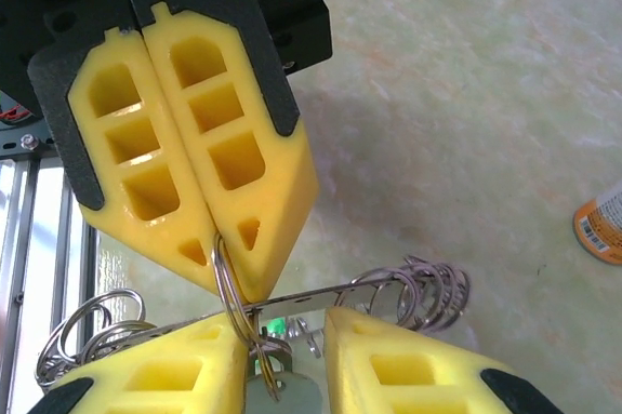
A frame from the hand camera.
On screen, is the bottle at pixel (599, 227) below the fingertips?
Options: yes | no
no
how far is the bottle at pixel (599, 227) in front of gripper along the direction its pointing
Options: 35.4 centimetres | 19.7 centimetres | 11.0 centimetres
19.7 centimetres
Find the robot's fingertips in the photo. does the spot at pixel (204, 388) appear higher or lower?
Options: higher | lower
lower
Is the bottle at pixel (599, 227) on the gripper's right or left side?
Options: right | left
right
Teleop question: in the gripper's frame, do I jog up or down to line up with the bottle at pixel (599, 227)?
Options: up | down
down
